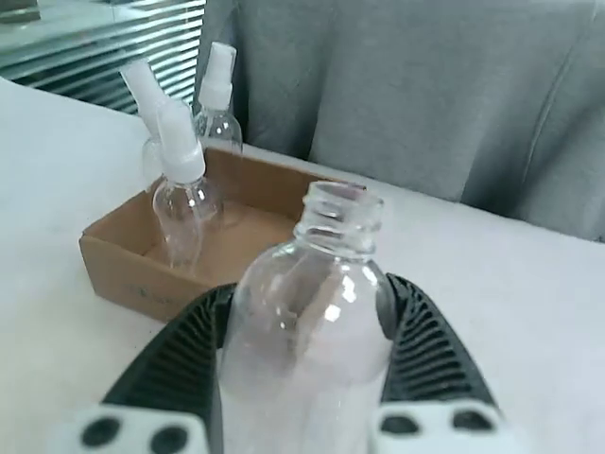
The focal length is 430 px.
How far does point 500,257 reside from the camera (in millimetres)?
385

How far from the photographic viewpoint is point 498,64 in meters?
0.365

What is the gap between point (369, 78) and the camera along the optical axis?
408mm

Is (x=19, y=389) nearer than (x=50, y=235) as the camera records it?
Yes

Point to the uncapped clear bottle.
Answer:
(312,283)

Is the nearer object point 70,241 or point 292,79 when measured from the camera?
point 70,241

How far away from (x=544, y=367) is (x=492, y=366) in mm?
37

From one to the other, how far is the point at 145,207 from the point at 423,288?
226mm

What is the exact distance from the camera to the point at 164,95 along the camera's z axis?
26.5cm

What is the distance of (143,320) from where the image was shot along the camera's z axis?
286mm

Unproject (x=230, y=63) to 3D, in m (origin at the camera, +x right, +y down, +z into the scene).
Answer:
(-0.057, -0.114, 0.298)

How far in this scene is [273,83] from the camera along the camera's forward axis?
0.491 m

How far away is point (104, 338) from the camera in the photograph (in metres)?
0.273

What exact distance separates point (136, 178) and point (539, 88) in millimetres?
385

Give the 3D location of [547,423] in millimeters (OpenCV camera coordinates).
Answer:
(141, 117, 256)

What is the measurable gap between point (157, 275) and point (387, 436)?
20.8 cm

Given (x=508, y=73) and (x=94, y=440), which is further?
(x=508, y=73)

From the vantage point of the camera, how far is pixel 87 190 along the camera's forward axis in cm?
40.5
